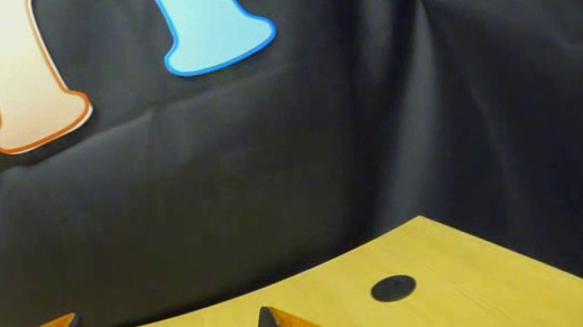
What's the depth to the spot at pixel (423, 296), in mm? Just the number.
332

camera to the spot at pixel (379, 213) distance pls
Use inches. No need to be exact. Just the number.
22

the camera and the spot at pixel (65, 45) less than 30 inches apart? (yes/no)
Yes.

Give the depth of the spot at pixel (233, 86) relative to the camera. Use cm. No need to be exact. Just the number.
47

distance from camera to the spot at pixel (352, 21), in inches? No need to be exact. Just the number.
20

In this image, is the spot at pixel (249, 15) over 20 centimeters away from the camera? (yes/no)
Yes.

